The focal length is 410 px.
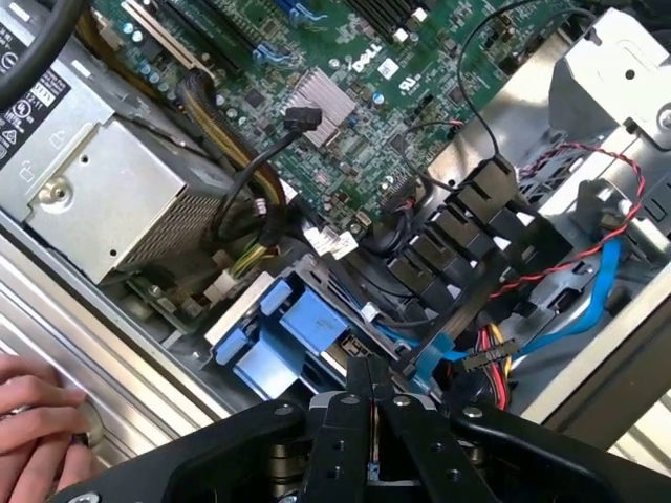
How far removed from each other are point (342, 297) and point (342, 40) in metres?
0.206

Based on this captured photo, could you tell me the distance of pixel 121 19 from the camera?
1.021ft

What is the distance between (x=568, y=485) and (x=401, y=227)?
25.0 cm

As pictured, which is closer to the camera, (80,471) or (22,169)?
(22,169)

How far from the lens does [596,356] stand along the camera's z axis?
0.187 meters

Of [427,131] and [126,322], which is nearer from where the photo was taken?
[126,322]

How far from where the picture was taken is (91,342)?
362 mm

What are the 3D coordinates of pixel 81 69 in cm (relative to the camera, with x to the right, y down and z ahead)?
(-12.2, -9.0, 19.6)

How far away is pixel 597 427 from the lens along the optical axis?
18.8 centimetres

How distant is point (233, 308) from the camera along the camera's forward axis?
19.8cm

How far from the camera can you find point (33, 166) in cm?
18.0

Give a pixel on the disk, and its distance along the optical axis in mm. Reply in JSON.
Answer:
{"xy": [299, 326], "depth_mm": 198}

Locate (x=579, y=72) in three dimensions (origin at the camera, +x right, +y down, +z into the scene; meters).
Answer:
(0.146, -0.109, 0.243)

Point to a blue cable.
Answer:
(600,288)

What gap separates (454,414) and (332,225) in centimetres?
24.1

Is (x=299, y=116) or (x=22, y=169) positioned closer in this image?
(x=22, y=169)

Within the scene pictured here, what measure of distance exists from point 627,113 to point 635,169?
0.071 meters

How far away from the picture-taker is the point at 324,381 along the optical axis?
24.2cm

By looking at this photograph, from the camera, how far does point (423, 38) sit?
12.66 inches

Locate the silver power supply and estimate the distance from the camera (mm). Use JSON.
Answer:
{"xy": [95, 193], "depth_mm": 183}

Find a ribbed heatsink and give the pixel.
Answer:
(320, 105)

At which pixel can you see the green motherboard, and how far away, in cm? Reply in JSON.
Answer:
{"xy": [356, 53], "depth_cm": 32.2}
